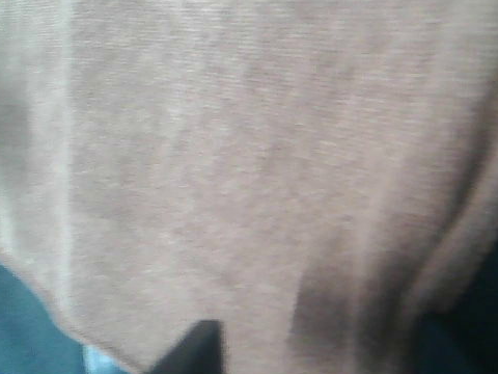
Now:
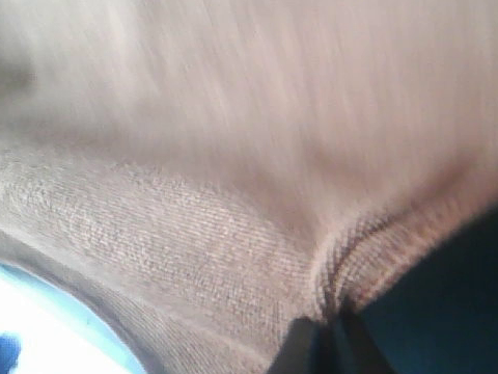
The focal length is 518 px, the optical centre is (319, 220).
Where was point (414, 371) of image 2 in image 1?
out of view
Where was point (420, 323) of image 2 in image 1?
out of view
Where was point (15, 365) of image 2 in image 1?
out of view
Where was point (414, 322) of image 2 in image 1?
out of view
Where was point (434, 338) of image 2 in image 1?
out of view
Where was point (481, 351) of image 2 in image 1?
out of view
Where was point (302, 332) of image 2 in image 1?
on the gripper
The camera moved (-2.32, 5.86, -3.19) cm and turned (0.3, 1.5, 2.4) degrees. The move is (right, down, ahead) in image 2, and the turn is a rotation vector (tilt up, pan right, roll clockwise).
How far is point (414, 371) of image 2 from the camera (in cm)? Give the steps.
Same point in image 1: out of view, so can't triangulate
Depth: about 17.4 cm
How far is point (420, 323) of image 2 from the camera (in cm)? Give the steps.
Same point in image 1: out of view, so can't triangulate
Depth: about 17.0 cm
